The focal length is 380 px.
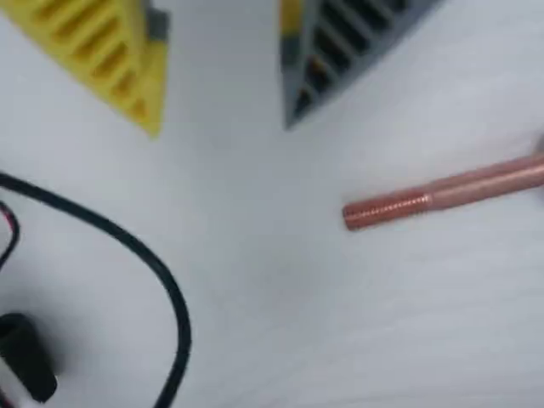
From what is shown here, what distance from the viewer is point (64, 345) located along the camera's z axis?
23.5 cm

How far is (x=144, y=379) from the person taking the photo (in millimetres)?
230

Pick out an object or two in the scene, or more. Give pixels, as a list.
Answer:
- bolt (442, 195)
- black cable (135, 246)
